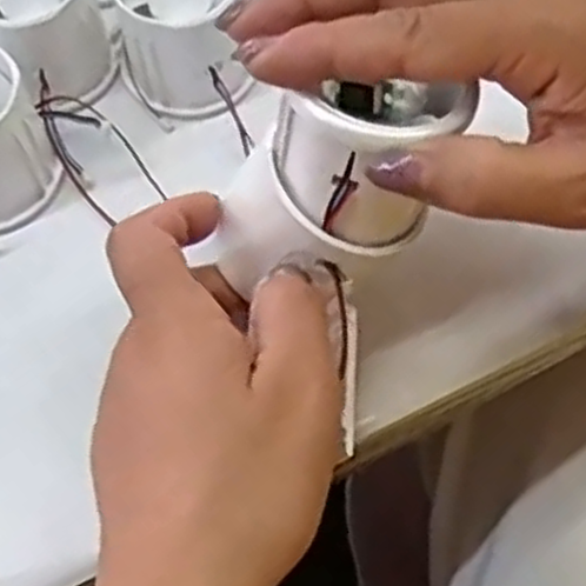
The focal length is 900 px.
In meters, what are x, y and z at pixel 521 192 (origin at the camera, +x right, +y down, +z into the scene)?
(0.060, -0.026, 0.234)

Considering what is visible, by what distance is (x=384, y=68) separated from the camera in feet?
0.772

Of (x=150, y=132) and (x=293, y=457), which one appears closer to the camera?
(x=293, y=457)

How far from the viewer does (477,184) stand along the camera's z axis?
235mm

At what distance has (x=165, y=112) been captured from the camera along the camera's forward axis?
14.55 inches

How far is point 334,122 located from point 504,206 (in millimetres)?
50

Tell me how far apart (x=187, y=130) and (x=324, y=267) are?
11.3cm

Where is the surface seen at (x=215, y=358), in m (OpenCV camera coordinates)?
(-0.020, 0.017, 0.239)

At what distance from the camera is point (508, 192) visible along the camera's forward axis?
0.234m

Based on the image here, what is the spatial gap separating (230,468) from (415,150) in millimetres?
97

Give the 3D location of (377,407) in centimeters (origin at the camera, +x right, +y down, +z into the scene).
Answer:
(3.0, 4.1, 31.9)

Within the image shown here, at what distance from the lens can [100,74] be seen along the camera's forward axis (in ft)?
1.228

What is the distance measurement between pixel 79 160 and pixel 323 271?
0.417ft

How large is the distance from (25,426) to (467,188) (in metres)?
0.183

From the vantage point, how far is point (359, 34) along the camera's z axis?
233 mm

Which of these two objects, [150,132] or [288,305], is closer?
[288,305]

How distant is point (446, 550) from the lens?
460 millimetres

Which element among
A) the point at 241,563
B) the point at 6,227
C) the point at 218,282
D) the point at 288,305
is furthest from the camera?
the point at 6,227

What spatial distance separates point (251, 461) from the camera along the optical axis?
22.6cm

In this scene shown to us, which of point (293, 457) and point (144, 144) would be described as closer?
point (293, 457)

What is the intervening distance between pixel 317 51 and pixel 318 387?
0.088 metres

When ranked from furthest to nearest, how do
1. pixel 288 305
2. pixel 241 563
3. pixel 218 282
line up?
pixel 218 282
pixel 288 305
pixel 241 563

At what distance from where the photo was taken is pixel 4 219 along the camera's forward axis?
1.140 ft
